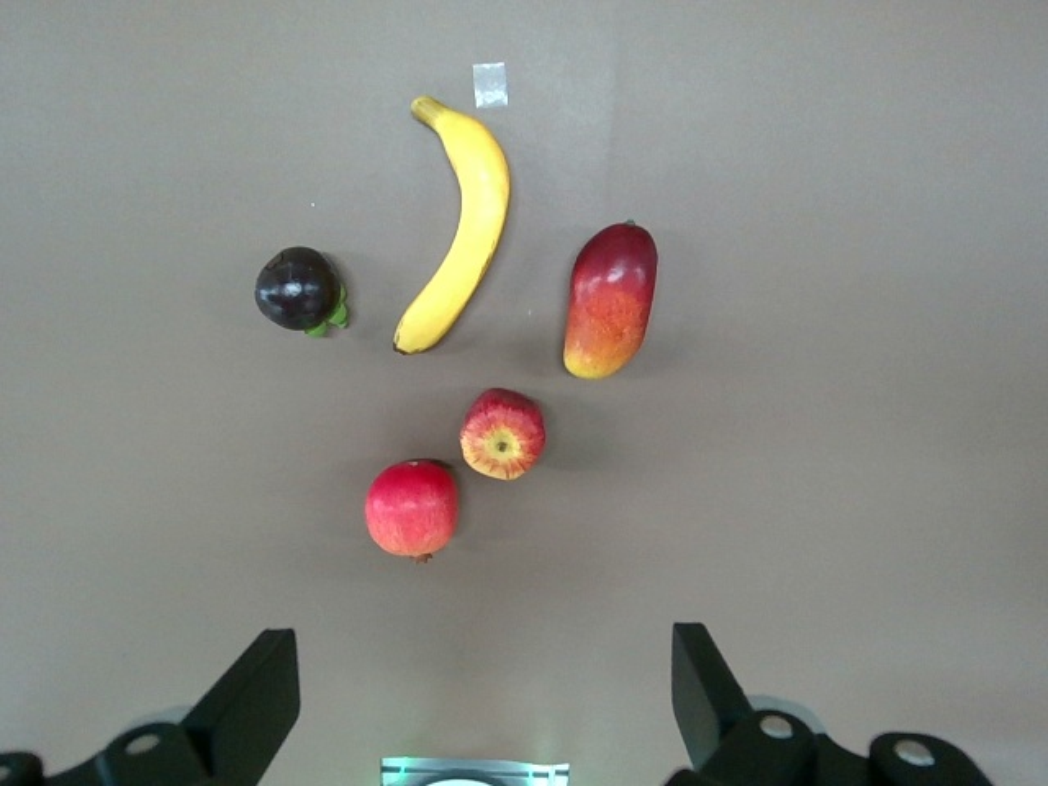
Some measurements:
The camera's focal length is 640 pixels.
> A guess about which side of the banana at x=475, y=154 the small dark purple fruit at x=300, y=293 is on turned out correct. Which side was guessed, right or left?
left
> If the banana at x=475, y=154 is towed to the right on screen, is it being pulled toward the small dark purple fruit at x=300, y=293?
no
